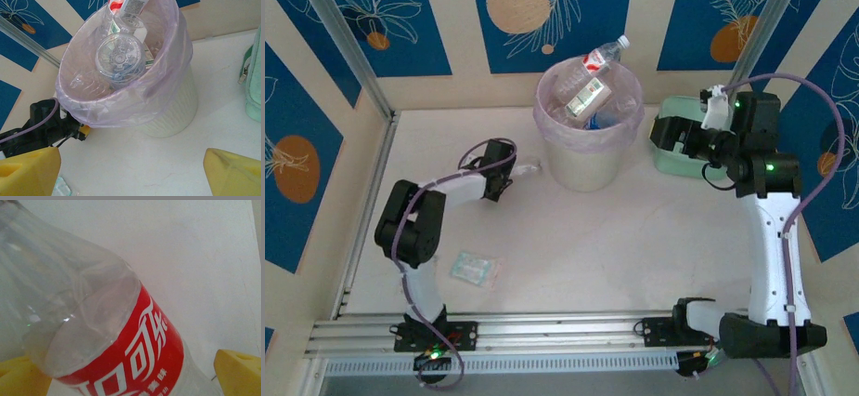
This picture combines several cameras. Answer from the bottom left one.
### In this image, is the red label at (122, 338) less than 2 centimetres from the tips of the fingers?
no

